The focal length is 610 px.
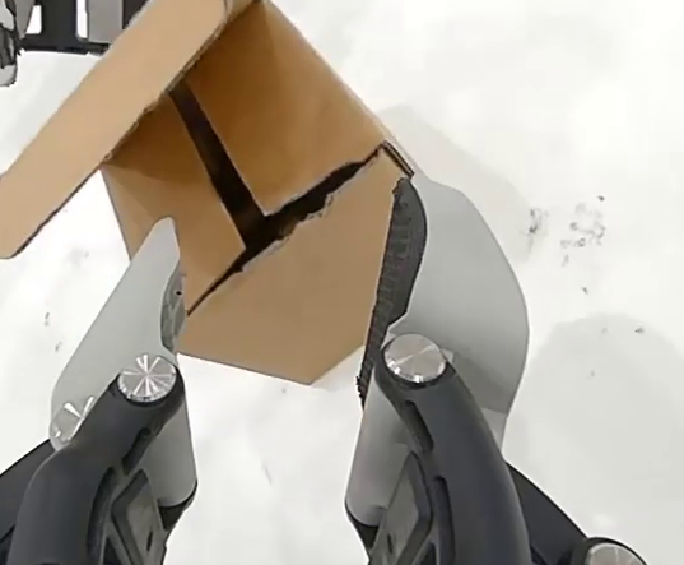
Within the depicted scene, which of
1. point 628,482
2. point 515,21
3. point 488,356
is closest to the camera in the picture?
point 488,356

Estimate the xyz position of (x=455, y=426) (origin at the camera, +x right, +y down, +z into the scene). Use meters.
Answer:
(0.014, 0.018, 0.080)

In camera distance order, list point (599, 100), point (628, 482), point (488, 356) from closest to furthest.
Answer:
point (488, 356) < point (628, 482) < point (599, 100)

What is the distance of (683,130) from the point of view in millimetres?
185

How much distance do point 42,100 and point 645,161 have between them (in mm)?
364

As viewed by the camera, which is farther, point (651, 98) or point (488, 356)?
point (651, 98)

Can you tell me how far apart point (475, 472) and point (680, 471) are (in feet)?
0.39

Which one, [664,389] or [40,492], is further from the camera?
[664,389]

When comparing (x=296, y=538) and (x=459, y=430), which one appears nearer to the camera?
(x=459, y=430)

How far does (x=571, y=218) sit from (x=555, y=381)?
51 millimetres

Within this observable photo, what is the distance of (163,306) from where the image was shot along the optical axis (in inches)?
4.01

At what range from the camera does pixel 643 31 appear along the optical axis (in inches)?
7.76

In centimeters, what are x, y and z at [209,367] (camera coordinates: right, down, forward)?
(-5.7, 3.5, 25.5)

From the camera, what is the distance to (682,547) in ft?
0.54

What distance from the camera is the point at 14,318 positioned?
0.33 m

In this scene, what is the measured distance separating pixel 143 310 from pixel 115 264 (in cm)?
22.0

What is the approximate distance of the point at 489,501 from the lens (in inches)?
2.89

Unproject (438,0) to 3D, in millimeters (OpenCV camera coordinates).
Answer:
(39, -117, 242)

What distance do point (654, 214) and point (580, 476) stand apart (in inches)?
3.11

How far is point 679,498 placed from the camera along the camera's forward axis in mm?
166

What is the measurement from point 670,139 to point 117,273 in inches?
9.71

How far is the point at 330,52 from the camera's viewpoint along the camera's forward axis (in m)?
0.27

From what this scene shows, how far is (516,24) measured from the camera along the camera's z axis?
0.729 ft
